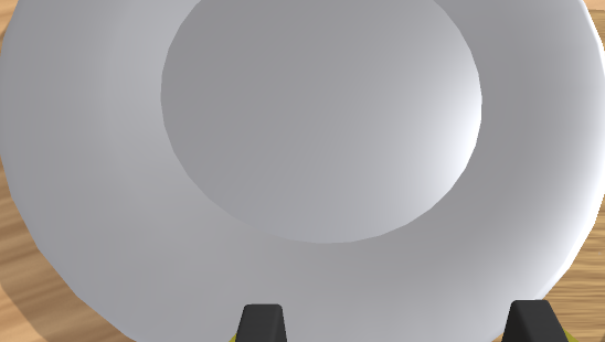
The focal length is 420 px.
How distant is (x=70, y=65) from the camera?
188 mm

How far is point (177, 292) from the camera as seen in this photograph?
0.156 metres

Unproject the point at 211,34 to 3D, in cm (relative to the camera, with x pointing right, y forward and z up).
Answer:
(-3.9, 20.4, 6.1)

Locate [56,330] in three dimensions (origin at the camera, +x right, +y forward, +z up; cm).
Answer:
(-9.1, 17.1, -6.1)

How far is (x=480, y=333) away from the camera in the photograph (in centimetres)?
14.2

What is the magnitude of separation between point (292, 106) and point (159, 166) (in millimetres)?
60

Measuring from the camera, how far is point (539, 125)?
0.581ft

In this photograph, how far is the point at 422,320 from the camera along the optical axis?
0.148 m

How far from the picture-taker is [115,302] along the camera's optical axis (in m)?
0.151

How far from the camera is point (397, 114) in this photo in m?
0.189

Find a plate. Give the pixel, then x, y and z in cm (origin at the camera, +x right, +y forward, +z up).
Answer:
(306, 139), at (0.3, 18.6, 1.3)

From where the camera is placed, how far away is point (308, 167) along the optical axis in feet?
0.597
